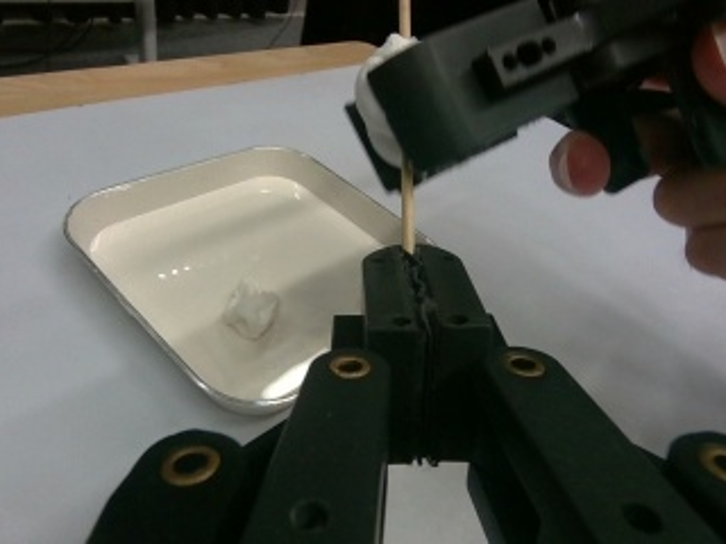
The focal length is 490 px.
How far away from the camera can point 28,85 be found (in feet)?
1.226

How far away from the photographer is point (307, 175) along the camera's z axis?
0.312 m

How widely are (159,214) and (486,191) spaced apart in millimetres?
230

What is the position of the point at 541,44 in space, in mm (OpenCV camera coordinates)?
(37, -48, 103)

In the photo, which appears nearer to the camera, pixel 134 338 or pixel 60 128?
pixel 134 338

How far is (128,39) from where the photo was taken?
1814 mm

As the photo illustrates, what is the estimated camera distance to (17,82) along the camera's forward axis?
0.374 metres

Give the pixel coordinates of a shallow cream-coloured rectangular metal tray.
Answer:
(153, 325)

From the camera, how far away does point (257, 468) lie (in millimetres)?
61

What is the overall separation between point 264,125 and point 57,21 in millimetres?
1856

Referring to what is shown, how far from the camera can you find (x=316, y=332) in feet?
0.758

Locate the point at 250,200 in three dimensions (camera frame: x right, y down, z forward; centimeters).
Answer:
(-6.7, -4.3, 29.4)

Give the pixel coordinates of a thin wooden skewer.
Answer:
(404, 209)

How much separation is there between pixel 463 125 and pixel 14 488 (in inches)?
6.94

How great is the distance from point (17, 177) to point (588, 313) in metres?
0.332

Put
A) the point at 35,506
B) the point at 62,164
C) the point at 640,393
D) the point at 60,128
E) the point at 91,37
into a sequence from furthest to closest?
the point at 91,37 > the point at 60,128 > the point at 62,164 > the point at 640,393 > the point at 35,506

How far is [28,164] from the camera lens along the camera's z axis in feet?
0.908

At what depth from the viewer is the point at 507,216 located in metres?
0.351

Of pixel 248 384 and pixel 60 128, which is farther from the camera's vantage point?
pixel 60 128
